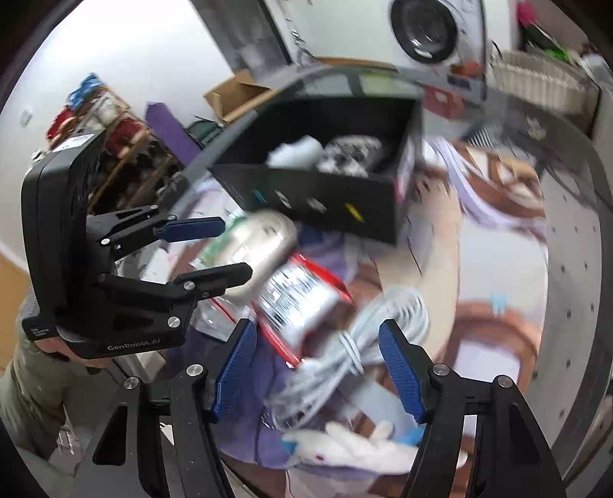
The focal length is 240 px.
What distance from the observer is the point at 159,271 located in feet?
0.877

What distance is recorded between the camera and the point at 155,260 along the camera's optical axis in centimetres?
28.1

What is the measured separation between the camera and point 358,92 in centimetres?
48.1

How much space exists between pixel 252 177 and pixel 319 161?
0.243ft

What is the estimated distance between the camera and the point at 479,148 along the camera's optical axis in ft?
0.658

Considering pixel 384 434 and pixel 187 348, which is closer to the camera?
pixel 384 434

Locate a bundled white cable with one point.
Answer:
(352,345)

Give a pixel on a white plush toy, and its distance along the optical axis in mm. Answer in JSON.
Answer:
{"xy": [356, 448], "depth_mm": 109}

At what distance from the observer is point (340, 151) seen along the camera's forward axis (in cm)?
21.0

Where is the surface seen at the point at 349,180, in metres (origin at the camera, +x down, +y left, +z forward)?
(-0.052, -0.019, 0.137)

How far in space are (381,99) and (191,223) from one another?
201 millimetres

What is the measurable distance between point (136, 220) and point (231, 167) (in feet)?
0.318

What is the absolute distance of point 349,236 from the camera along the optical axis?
201 millimetres

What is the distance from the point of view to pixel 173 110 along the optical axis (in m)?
1.016

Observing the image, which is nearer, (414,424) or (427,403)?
(427,403)

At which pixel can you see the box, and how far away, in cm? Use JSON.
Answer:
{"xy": [325, 184], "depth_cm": 15.1}

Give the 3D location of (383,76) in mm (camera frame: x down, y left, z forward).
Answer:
(-1360, -471, 1236)

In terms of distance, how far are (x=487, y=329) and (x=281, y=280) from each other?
0.523 ft

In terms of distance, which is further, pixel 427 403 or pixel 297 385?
pixel 297 385

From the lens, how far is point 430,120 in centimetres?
85.6
